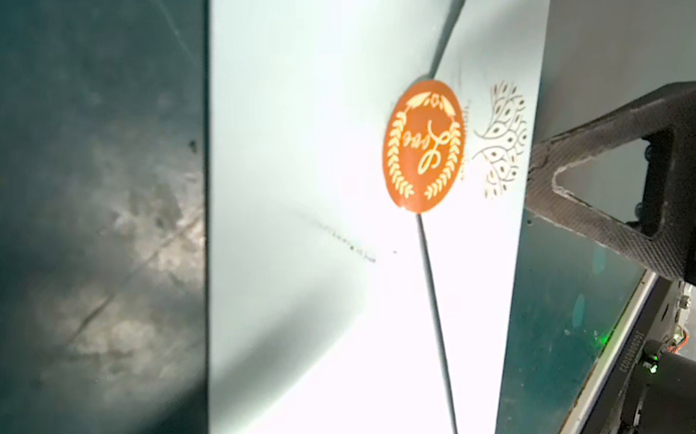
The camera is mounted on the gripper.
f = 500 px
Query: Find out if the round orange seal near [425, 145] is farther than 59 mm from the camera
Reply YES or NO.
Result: YES
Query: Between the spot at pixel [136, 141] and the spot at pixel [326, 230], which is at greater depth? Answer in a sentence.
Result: The spot at pixel [326, 230] is further away.
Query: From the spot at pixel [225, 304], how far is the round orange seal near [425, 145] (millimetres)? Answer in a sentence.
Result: I get 62 mm.
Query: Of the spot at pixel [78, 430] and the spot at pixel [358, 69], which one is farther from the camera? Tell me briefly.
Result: Farther: the spot at pixel [358, 69]
